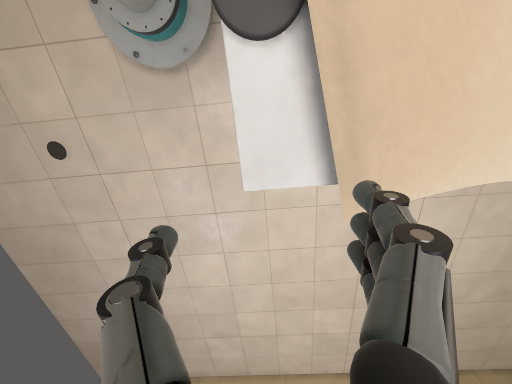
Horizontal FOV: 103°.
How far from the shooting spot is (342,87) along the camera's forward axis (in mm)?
147

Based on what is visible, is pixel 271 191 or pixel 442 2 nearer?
pixel 442 2

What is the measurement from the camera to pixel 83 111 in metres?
1.00

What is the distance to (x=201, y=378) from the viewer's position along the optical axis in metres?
1.97

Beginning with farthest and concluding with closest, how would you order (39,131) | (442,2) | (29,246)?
(29,246) > (39,131) > (442,2)

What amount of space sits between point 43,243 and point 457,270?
2.76 metres

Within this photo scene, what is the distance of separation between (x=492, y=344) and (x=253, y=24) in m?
2.85

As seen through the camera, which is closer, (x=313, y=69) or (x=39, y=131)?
(x=313, y=69)

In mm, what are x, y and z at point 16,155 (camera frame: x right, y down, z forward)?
(-1292, -197, 1100)

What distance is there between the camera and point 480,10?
12.1 cm

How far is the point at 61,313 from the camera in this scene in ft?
5.36

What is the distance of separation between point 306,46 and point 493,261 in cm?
199.6

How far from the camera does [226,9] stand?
0.469 ft

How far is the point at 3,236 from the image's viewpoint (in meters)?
1.33

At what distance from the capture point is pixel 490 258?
52.03 inches

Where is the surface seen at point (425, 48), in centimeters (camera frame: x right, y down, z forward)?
(10.8, -9.1, 12.9)

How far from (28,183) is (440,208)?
7.791 feet

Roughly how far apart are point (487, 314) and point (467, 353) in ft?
1.65

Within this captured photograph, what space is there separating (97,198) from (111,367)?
1451mm

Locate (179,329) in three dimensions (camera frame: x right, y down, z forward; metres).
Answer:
(-0.634, 1.139, 1.688)

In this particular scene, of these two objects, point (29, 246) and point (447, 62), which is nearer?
point (447, 62)

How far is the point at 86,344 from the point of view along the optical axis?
1.80m

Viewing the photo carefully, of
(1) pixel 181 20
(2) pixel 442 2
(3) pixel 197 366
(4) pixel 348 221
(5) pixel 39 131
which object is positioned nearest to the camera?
(2) pixel 442 2
